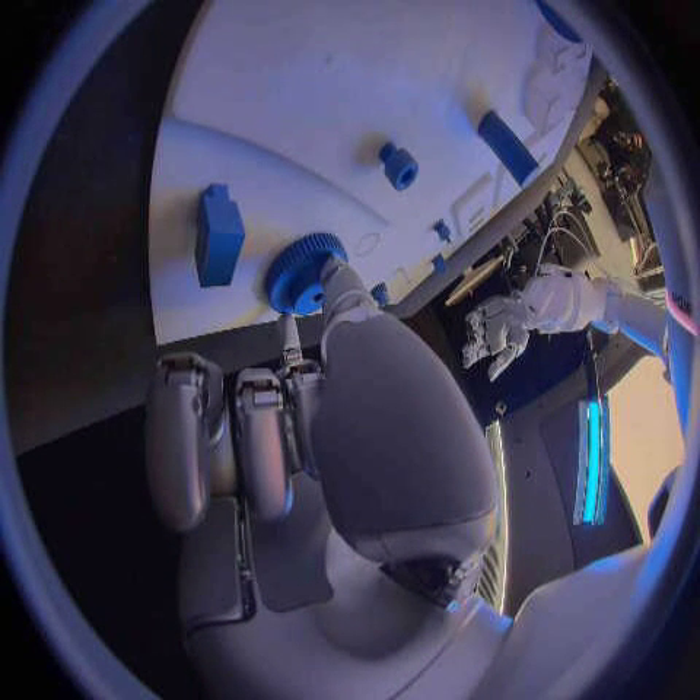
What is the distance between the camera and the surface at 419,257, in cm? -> 24.5 centimetres from the camera.
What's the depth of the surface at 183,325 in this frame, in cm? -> Its depth is about 10.1 centimetres.
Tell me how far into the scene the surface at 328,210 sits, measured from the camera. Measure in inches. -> It's roughly 3.9 inches from the lens.
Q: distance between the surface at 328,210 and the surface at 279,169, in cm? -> Straight line: 3.9 centimetres.
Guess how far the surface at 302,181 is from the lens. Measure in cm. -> Maybe 7.5 centimetres.
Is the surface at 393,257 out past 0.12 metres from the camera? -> yes
